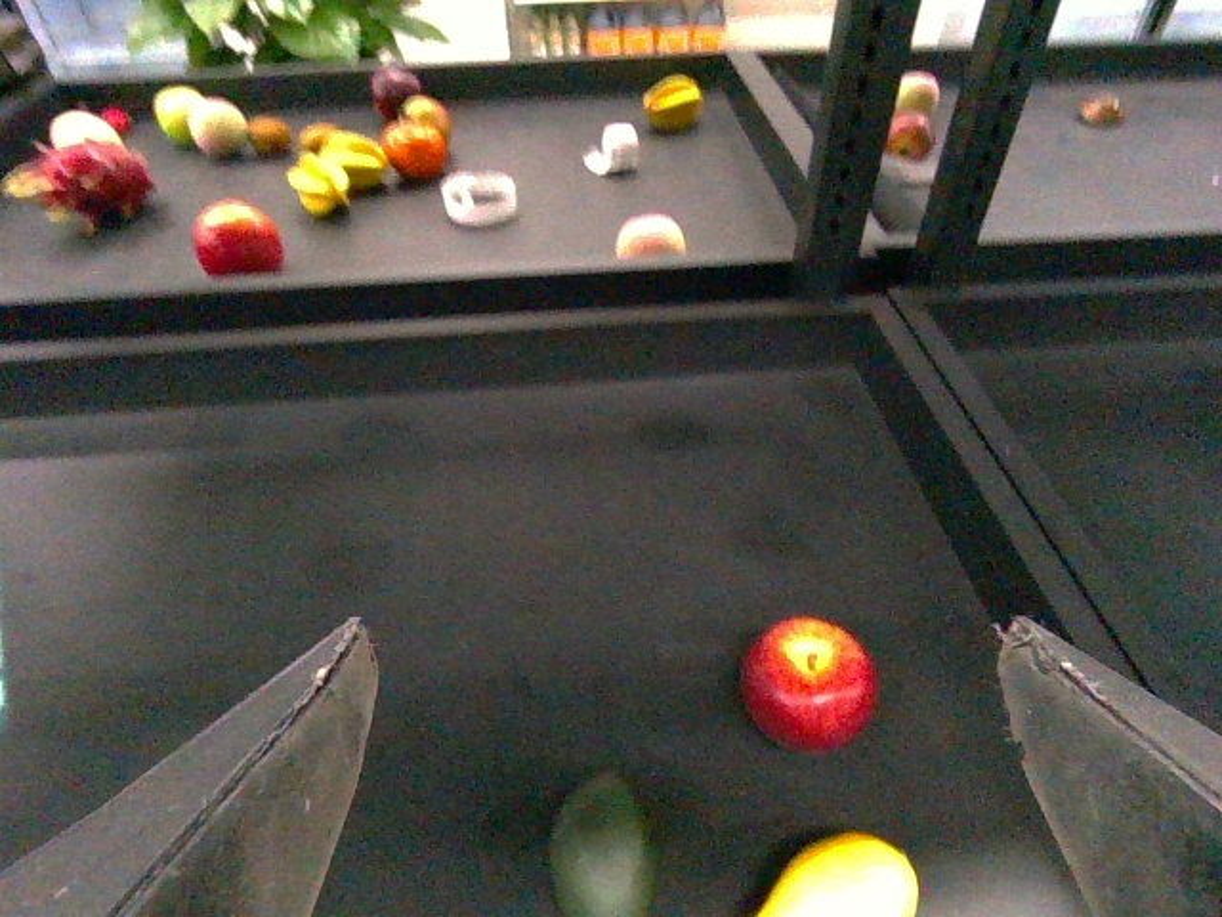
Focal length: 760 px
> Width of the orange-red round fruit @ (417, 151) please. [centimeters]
About 8.9 centimeters, judging by the image.
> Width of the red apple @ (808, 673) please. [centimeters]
About 7.7 centimeters, judging by the image.
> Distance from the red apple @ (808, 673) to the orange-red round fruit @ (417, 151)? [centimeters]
Straight line: 92.3 centimeters.
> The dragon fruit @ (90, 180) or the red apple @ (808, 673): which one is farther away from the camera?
My answer is the dragon fruit.
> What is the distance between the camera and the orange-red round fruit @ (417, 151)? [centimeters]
The orange-red round fruit @ (417, 151) sits about 106.5 centimeters away.
